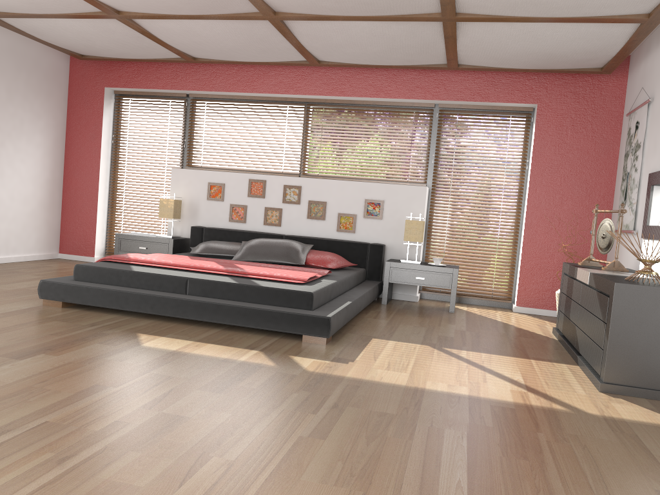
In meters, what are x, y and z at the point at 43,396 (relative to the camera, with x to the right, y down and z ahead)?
(-1.18, 0.61, 2.36)

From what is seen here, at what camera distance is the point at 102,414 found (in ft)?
7.26

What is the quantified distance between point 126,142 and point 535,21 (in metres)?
4.89

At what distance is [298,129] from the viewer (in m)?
6.46

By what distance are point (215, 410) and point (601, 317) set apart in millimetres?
2291

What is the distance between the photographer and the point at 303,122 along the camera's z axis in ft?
21.2

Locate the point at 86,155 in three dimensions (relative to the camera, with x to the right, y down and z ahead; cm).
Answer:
(-294, -112, 690)

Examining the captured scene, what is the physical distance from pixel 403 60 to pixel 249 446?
4.33 m

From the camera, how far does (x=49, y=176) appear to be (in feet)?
22.2

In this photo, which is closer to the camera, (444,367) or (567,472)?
(567,472)

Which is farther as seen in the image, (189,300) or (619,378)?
(189,300)

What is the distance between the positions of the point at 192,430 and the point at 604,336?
234 centimetres

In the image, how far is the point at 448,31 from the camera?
4534 millimetres

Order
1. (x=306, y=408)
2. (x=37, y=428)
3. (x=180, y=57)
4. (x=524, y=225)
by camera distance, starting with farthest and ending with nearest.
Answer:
(x=180, y=57), (x=524, y=225), (x=306, y=408), (x=37, y=428)

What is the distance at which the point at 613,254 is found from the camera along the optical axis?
5.39 m

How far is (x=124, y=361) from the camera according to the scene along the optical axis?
2945 mm

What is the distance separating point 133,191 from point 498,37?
15.2 feet

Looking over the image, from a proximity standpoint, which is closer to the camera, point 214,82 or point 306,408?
point 306,408

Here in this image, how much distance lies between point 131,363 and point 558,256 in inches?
171

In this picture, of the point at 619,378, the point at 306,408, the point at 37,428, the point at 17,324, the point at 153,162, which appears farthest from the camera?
the point at 153,162

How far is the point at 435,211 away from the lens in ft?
20.4

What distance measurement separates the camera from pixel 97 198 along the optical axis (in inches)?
271

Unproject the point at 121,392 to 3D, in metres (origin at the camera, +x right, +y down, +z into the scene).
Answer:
(-0.91, 0.63, 2.48)
